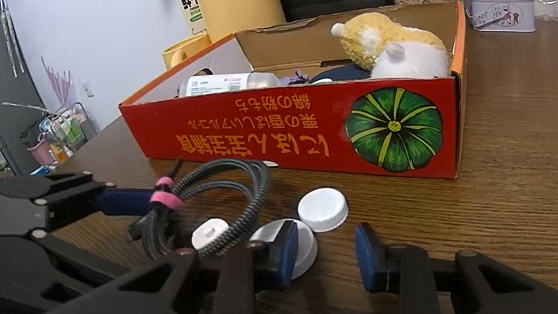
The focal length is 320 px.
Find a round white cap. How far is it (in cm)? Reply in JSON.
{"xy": [323, 209], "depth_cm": 18.7}
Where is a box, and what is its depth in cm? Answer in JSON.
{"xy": [381, 127], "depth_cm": 18.6}
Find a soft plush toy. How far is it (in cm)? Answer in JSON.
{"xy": [388, 48], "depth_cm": 21.1}
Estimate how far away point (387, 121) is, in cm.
18.2
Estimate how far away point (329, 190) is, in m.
0.199
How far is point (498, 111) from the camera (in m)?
0.246
